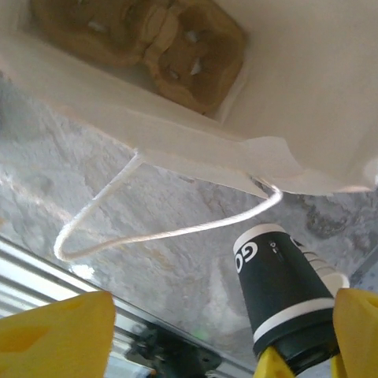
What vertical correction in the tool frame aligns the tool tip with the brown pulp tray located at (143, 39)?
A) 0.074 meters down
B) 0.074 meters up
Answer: B
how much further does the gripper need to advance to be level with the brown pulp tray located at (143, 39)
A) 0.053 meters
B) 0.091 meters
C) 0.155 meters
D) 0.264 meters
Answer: D
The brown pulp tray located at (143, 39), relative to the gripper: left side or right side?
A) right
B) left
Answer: B
